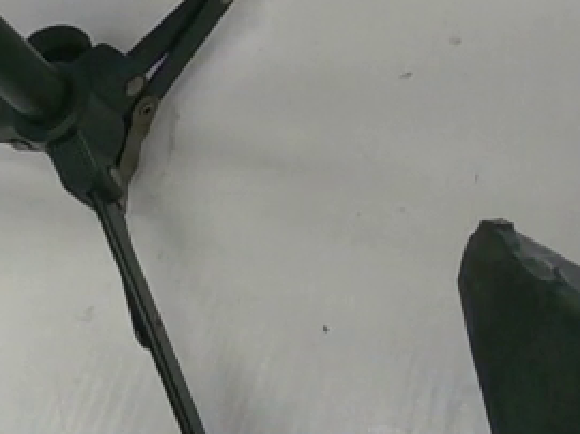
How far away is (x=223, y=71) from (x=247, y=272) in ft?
0.21

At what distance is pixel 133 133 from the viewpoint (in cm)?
26.2

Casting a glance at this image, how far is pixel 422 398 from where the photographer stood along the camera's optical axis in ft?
0.77

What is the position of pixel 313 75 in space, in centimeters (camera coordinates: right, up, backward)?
(0.6, 4.2, -27.0)

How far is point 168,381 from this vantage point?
242 mm

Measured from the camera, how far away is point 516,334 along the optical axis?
0.13m

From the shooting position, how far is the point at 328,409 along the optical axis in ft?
0.79

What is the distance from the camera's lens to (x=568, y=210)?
0.784 ft

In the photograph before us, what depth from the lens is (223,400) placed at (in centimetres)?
24.7

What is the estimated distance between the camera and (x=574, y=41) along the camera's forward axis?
0.25m

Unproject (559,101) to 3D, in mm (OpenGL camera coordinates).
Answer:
(70, 31, -248)

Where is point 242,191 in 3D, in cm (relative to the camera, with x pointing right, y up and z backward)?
(-1.4, 0.8, -26.4)

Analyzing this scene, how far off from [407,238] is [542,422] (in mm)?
128

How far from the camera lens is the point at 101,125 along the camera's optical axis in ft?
0.79

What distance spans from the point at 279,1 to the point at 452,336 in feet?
0.37

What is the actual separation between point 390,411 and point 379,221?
1.93 inches

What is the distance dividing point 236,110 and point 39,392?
0.10 m

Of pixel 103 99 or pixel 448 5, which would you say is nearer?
pixel 103 99

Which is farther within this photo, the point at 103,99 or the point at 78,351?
the point at 78,351

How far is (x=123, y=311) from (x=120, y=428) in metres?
0.03

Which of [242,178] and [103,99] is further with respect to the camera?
[242,178]
